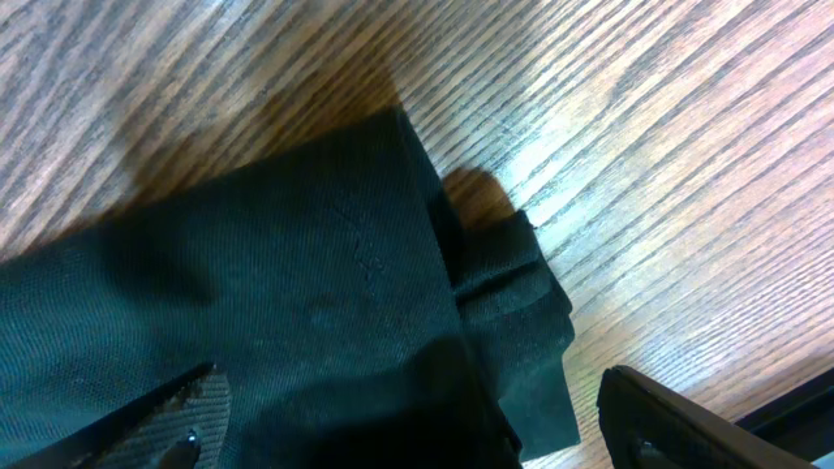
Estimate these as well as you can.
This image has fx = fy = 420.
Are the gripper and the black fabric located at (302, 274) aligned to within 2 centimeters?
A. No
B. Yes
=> A
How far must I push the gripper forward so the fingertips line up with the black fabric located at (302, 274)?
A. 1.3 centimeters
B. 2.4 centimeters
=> B
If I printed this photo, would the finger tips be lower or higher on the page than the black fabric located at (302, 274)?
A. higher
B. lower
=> B
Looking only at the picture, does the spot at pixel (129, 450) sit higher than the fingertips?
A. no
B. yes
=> A
